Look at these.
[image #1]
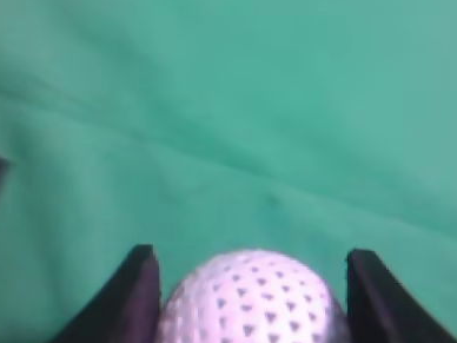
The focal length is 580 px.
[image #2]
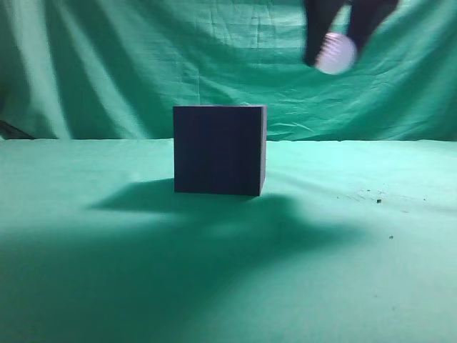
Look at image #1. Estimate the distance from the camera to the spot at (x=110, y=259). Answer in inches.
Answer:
9.7
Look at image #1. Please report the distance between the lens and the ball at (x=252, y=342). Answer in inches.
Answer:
4.0
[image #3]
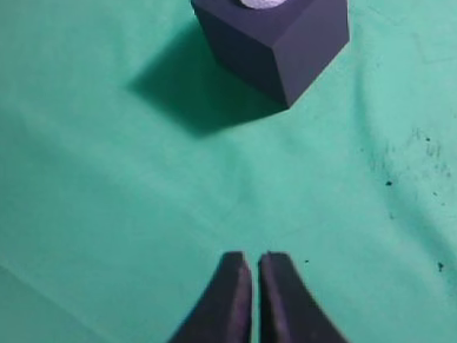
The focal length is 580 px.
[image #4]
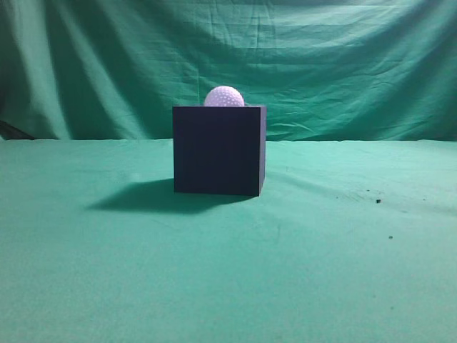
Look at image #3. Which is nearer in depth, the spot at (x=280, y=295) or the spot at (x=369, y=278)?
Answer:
spot at (x=280, y=295)
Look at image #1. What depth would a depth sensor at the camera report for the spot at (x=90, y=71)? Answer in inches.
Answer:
9.7
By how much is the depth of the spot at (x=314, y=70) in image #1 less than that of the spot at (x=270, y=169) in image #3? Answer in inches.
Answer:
7.4
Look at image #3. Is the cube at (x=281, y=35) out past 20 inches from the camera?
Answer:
No
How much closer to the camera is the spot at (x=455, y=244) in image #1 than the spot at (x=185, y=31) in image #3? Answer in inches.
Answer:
10.5
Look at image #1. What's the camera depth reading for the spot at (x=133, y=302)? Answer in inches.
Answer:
3.8
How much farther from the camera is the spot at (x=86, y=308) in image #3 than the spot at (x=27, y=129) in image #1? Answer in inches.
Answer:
7.0
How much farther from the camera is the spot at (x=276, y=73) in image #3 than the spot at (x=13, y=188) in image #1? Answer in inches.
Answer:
6.8
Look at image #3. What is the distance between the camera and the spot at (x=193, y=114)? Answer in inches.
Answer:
18.6
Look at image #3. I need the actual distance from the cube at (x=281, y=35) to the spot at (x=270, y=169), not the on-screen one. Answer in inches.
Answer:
4.2
